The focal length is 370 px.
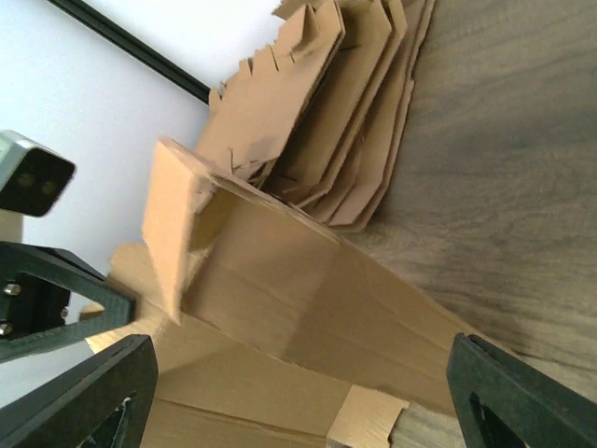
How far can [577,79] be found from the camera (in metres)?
0.272

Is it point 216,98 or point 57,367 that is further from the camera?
point 216,98

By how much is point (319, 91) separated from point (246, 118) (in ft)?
0.517

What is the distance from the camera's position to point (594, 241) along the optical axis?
22.6 centimetres

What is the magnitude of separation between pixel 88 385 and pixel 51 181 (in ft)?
0.698

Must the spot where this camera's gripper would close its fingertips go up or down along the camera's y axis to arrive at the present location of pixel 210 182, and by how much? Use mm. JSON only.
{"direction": "up", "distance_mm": 48}

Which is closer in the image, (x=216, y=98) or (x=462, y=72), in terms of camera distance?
(x=462, y=72)

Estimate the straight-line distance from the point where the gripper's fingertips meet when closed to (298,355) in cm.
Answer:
5.2

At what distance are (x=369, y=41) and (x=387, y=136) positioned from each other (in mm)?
151

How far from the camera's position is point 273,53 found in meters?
0.600

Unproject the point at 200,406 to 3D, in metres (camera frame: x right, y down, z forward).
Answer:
(-0.060, 0.114, 0.226)

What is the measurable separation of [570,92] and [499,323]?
18.3 cm

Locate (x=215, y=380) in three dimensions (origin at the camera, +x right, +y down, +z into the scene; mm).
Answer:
(-51, 98, 227)

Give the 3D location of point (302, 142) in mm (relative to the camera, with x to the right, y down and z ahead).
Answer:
(8, -110, 492)

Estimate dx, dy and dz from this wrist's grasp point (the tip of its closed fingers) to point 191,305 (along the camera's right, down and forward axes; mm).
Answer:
(-37, -7, 26)

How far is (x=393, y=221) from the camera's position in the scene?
0.354 metres

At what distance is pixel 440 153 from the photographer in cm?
34.2

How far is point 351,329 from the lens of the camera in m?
0.154

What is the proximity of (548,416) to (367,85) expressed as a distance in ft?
1.341

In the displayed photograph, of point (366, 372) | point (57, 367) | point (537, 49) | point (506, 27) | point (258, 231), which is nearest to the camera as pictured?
point (258, 231)

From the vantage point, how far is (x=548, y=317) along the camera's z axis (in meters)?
0.229

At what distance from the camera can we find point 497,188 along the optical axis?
0.287 meters

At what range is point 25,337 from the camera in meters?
0.199

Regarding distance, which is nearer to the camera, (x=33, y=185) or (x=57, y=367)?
(x=33, y=185)

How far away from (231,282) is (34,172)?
17.3cm

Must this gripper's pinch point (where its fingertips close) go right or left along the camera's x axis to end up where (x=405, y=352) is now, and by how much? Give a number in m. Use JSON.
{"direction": "right", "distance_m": 0.050}

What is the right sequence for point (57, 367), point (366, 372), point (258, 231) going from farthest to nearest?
point (57, 367), point (366, 372), point (258, 231)
